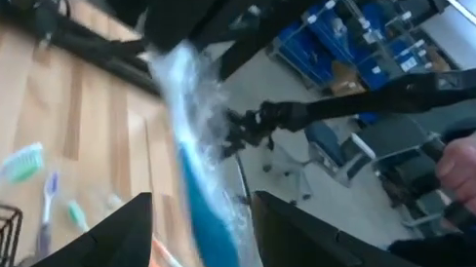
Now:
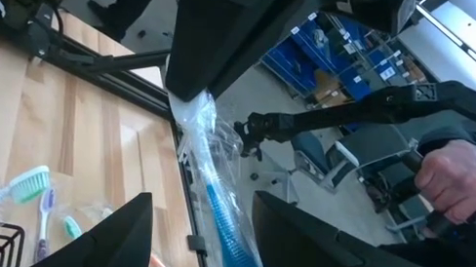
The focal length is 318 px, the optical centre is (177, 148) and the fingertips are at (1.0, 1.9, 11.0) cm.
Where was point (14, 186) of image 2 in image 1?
[7, 164]
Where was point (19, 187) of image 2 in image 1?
[12, 165]
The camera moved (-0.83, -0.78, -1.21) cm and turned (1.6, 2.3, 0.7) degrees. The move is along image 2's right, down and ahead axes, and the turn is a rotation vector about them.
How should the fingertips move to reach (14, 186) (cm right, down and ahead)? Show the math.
Match in image 1: (7, 164)
Lens distortion: small
Corrected for the turn = (7, 164) rotated by (-1.6, -2.3, -0.7) degrees = (-10, 176)
Disparity in x = -10 - 14 = -24 px
Pixels from centre = -10 - 177 = -187 px
Depth = (focal length · move right - pixels from centre · move ahead) / disparity = (318 · (-0.83) - (-187) · (-1.21)) / (-24) = (-263.94 - 226.27) / (-24) = -490.21 / (-24) = 20.4 cm
Right of the camera ≈ -10.6 cm
Down from the camera ≈ 2.5 cm
From the fingertips = (right, down, depth) - fingertips = (-10.6, 2.5, 20.4) - (1.0, 1.9, 11.0) = (-11.6, 0.6, 9.4) cm
Would the fingertips close on that exact spot? no
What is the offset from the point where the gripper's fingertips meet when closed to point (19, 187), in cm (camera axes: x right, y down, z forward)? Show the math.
Match in image 1: (12, 165)
Lens distortion: small
Corrected for the turn = (12, 165) rotated by (-1.6, -2.3, -0.7) degrees = (-5, 177)
Disparity in x = -5 - 19 = -24 px
Pixels from centre = -5 - 177 = -182 px
Depth = (focal length · move right - pixels from centre · move ahead) / disparity = (318 · (-0.83) - (-182) · (-1.21)) / (-24) = (-263.94 - 220.22) / (-24) = -484.16 / (-24) = 20.2 cm
Right of the camera ≈ -10.2 cm
Down from the camera ≈ 2.5 cm
From the fingertips = (right, down, depth) - fingertips = (-10.2, 2.5, 20.2) - (1.0, 1.9, 11.0) = (-11.2, 0.6, 9.2) cm
Would the fingertips close on that exact spot? no
